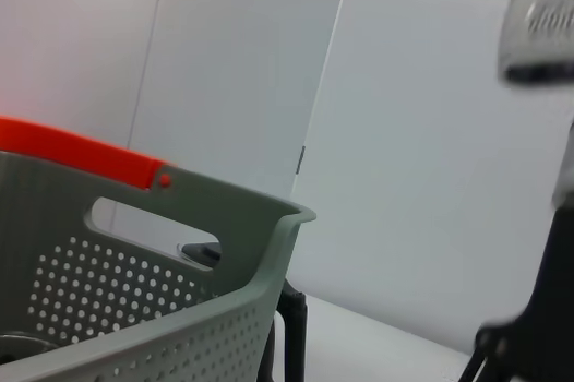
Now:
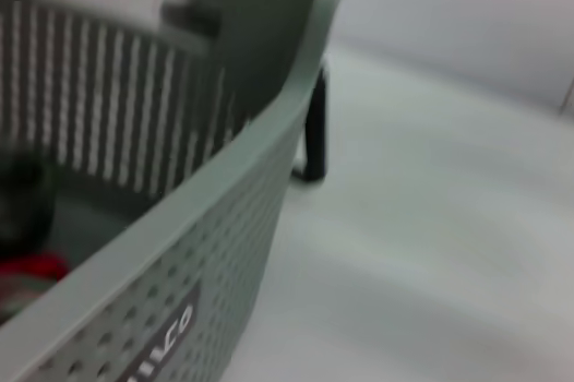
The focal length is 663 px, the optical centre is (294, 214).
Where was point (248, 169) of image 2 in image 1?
[206, 320]
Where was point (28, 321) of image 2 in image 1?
[53, 356]
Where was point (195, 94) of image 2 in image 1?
hidden
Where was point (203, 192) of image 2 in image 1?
[172, 324]
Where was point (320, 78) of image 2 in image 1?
[299, 309]
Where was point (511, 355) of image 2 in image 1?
out of view
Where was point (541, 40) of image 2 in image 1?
[515, 309]
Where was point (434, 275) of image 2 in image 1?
out of view
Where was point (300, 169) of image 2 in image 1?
out of view
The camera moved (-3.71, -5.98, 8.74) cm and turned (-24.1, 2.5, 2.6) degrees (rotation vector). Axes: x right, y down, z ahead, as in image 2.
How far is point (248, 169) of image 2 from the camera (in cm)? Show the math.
Same point in image 1: (206, 320)
Lens distortion: small
Corrected for the turn = (206, 320) rotated by (24.1, -2.5, -2.6) degrees = (172, 41)
Parallax in y = 41 − 169 = -128 px
Pixels from centre = 41 − 214 = -173 px
Depth = (focal length × move down − pixels from centre × move ahead) ÷ parallax = (663 × (-5.98) − (-173) × 8.74) ÷ (-128) = (-3964.74 − (-1512.02)) ÷ (-128) = -2452.72 ÷ (-128) = 19.2 cm
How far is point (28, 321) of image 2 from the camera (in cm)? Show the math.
Same point in image 1: (53, 356)
Lens distortion: small
Corrected for the turn = (53, 356) rotated by (24.1, -2.5, -2.6) degrees = (21, 85)
Parallax in y = 85 − 321 = -236 px
Pixels from centre = 85 − 214 = -129 px
Depth = (focal length × move down − pixels from centre × move ahead) ÷ parallax = (663 × (-5.98) − (-129) × 8.74) ÷ (-236) = (-3964.74 − (-1127.46)) ÷ (-236) = -2837.28 ÷ (-236) = 12.0 cm
